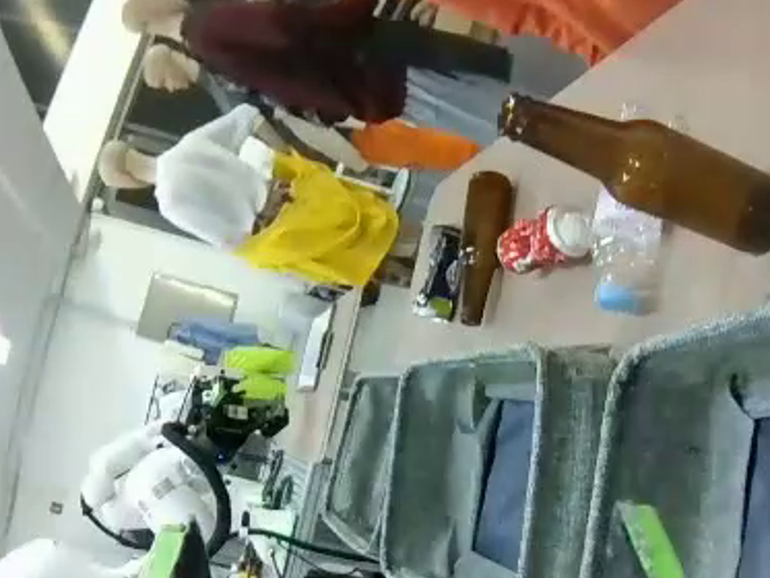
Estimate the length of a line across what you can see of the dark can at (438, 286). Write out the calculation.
Actual size ~ 12.5 cm
Opposite edges: (431, 319), (453, 229)
Apparent size = sqrt((453 - 431)**2 + (319 - 229)**2) = 93 px
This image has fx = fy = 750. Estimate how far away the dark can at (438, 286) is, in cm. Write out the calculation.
Depth = focal length * actual size / apparent size = 750 * 12.5 / 93 = 100.8 cm
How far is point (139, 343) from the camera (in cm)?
529.0
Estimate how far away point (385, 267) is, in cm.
266.5
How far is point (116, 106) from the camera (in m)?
4.981
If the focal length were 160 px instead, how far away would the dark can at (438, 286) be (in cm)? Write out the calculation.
Depth = focal length * actual size / apparent size = 160 * 12.5 / 93 = 21.5 cm
